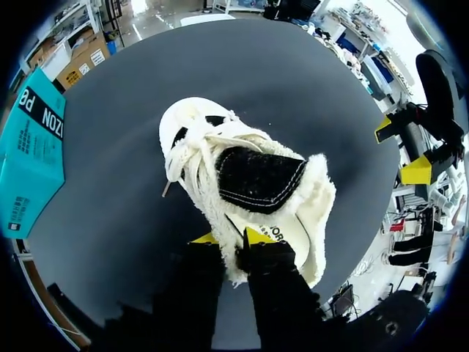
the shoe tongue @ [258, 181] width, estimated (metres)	0.033
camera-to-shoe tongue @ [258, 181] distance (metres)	0.079
